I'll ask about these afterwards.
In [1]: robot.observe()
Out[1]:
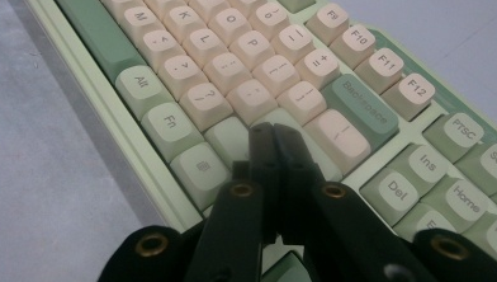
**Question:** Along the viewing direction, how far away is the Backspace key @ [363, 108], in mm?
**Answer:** 123 millimeters

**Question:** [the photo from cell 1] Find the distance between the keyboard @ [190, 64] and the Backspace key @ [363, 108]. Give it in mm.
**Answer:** 80 millimeters

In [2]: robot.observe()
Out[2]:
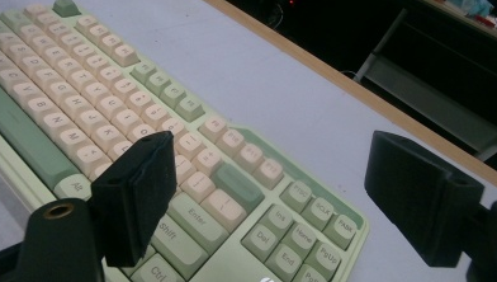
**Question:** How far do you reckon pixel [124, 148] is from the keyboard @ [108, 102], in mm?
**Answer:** 47 millimeters

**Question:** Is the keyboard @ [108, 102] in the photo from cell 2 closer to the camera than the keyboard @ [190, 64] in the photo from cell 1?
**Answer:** No

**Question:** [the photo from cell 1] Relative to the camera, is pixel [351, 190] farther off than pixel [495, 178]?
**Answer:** No

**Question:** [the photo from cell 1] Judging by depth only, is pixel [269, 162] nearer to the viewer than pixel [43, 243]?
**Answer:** Yes

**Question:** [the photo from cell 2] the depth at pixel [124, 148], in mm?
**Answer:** 188 millimeters

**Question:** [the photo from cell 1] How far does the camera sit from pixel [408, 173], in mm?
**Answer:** 114 millimeters

